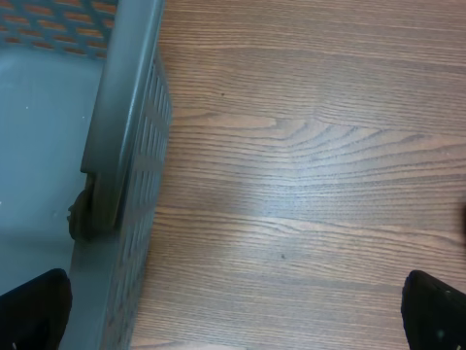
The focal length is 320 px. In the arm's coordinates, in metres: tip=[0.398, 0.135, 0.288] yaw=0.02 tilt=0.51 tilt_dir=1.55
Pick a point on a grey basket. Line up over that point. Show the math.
Grey basket: pixel (20, 56)
Where the gripper would land: (227, 215)
Error right in the image ≈ -0.256 m
Error up in the image ≈ 0.193 m
Image right, in the arm's axes = (cos(yaw), sin(yaw)) = (cos(0.02), sin(0.02)) = (1.000, 0.020)
Image up, in the arm's axes = (-sin(yaw), cos(yaw)) = (-0.020, 1.000)
Move = error right × image right + error up × image up = -0.256 × (1.000, 0.020) + 0.193 × (-0.020, 1.000) = (-0.260, 0.188) m
Target = tip + move = (0.398, 0.135) + (-0.260, 0.188) = (0.138, 0.323) m
Length of the move = √((-0.260)² + 0.188²) = 0.321 m
Lined up before the move (within 0.02 m)? 0.321 ≥ 0.02, so no
